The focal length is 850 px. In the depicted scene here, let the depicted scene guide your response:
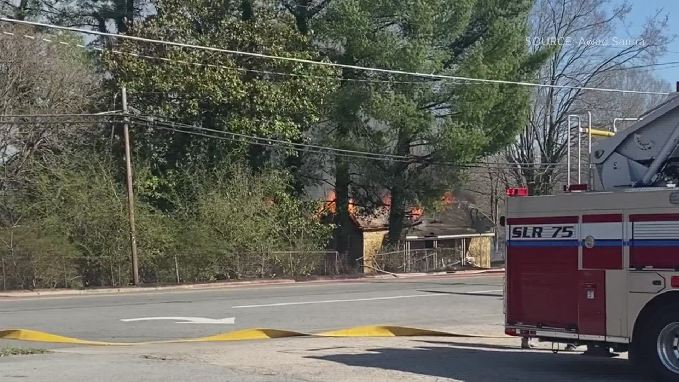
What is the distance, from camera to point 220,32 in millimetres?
35500

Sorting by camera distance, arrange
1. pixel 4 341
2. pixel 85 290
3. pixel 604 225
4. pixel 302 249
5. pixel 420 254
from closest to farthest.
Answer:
1. pixel 604 225
2. pixel 4 341
3. pixel 85 290
4. pixel 302 249
5. pixel 420 254

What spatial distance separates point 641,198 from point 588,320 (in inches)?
61.4

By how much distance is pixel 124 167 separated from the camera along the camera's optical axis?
111ft

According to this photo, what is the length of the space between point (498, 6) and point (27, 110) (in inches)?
816

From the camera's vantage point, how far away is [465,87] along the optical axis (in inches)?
1437

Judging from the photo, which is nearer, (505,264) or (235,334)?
(505,264)

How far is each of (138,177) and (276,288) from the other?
848 centimetres

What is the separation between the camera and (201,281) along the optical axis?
3259 cm

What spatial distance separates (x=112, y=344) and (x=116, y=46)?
23023mm

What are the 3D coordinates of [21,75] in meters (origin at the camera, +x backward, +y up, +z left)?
(-31.59, 4.28, 11.77)

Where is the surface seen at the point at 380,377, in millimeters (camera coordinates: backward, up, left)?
(-9898, -2164, -478)

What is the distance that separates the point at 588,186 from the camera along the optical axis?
11062mm

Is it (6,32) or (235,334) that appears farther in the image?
(6,32)

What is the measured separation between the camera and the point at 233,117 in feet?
115

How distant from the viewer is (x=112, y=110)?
1337 inches

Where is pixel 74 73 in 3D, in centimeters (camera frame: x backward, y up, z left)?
(-3297, 454, 1025)

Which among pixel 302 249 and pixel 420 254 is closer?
pixel 302 249

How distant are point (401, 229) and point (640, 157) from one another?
3103 cm

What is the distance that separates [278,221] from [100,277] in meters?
7.95

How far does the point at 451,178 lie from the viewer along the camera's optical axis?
38906mm

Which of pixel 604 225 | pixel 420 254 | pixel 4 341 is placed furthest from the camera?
pixel 420 254

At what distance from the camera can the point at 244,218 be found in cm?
3378
